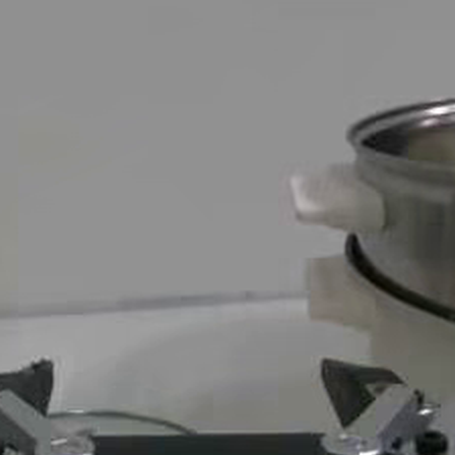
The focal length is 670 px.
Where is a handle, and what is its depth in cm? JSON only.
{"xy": [336, 200], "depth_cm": 35.0}
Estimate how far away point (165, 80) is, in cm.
67.1
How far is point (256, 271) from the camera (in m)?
0.715
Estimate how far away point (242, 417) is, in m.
0.514
